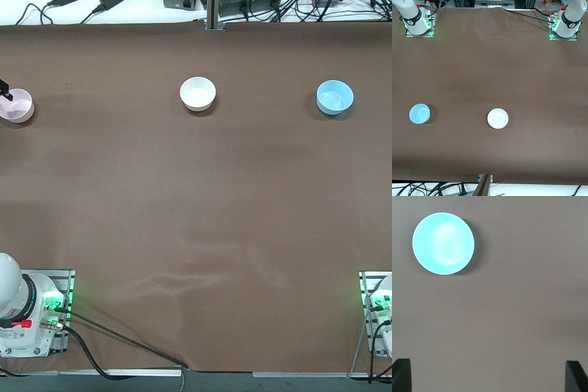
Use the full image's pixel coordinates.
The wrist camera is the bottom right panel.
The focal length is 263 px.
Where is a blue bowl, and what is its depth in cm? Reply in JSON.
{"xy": [443, 242], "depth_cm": 54.8}
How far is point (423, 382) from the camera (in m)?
0.597
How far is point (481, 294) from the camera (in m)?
0.568
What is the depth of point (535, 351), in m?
0.587
